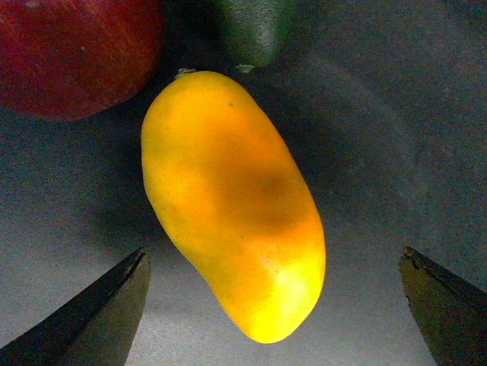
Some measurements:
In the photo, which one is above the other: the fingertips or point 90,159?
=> In the photo, point 90,159 is above the fingertips.
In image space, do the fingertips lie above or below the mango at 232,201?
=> The fingertips appear below the mango at 232,201 in the image.
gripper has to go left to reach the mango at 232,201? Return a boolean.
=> true
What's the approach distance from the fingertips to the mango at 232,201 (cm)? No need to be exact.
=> It's 1 cm.
